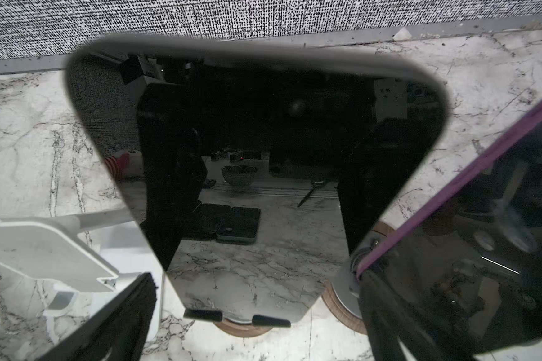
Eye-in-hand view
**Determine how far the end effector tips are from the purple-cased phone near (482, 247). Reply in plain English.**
The gap from the gripper tips to the purple-cased phone near (482, 247) is around 10.1 centimeters.

